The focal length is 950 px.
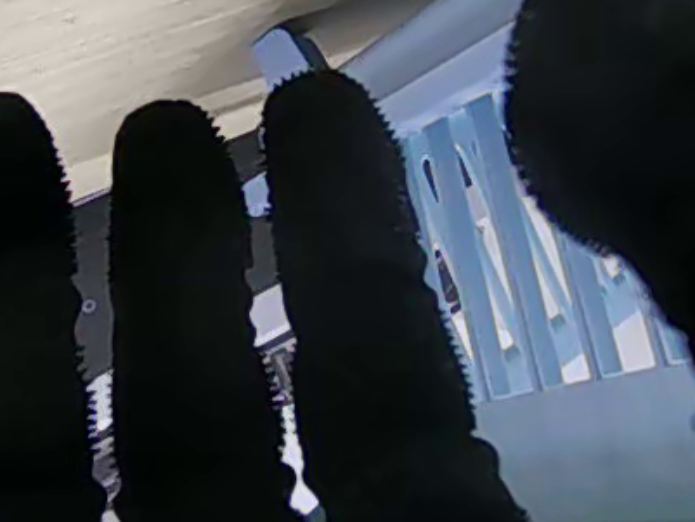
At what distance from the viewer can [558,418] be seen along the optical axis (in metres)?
0.27

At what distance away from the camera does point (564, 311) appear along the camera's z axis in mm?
270

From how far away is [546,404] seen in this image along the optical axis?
0.27 meters

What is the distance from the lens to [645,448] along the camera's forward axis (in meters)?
0.25

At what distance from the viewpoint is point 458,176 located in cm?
29.2

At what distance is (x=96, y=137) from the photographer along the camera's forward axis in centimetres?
40.5
